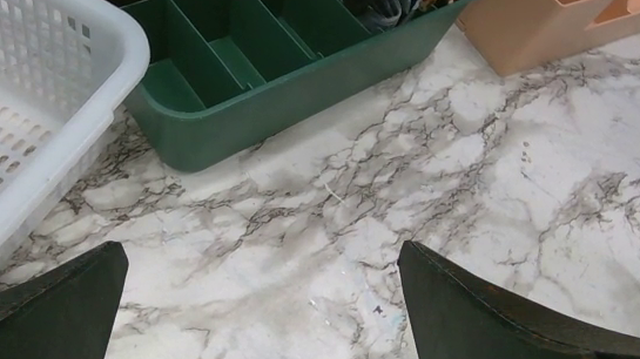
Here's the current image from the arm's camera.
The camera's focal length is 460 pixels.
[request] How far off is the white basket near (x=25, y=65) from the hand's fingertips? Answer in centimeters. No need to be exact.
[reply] Approximately 26 cm.
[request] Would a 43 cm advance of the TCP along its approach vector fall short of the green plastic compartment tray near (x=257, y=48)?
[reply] Nope.
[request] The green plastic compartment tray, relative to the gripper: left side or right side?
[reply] Left.
